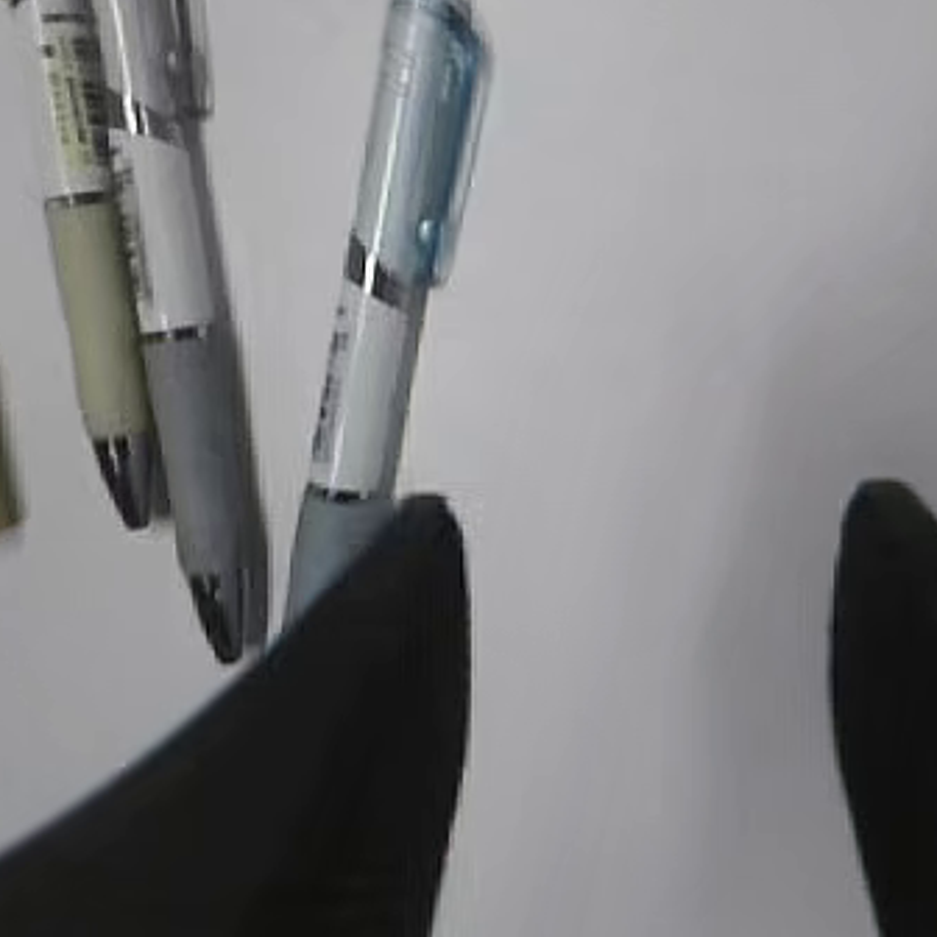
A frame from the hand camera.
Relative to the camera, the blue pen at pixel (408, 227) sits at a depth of 8.4 inches.
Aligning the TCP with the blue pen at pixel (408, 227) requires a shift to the left.
